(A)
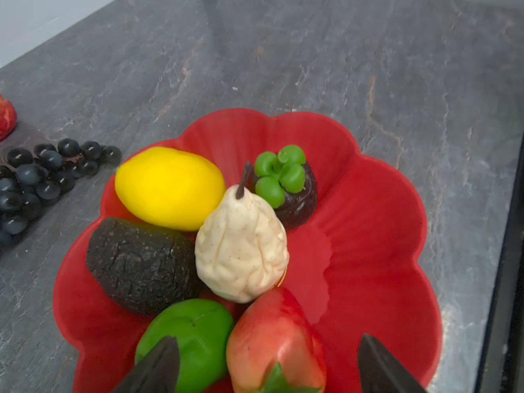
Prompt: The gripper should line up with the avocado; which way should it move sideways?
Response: left

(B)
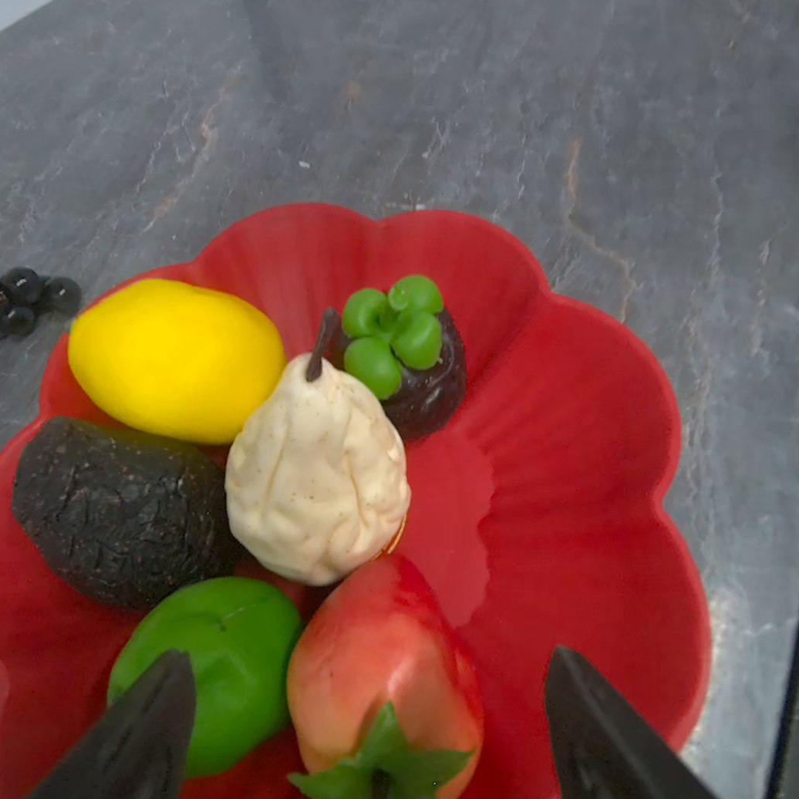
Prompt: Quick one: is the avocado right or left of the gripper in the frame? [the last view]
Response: left

